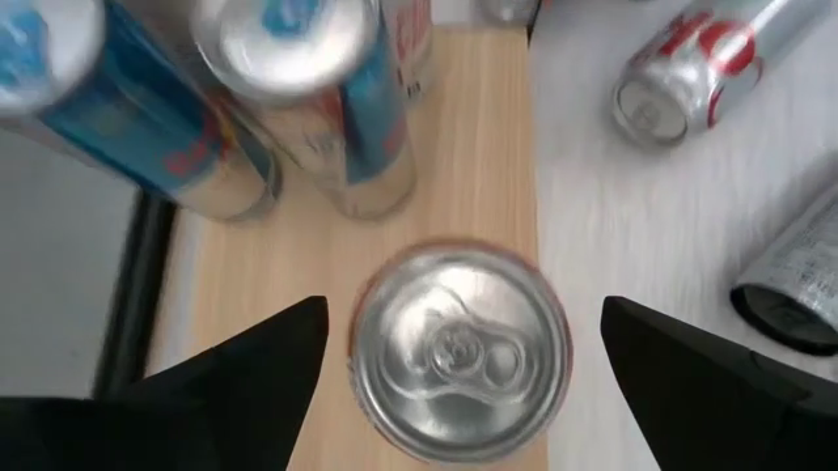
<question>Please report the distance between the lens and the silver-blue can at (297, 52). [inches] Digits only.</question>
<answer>4.3</answer>
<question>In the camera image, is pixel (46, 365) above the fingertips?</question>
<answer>no</answer>
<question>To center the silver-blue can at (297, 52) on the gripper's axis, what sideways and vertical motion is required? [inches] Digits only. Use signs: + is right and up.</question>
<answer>-1.7, 2.5</answer>
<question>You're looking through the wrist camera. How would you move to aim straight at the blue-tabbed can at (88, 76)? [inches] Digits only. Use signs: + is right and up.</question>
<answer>-4.1, 2.3</answer>
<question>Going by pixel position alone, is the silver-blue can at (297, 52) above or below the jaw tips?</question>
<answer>above</answer>
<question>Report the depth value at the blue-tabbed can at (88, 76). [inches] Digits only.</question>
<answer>4.6</answer>
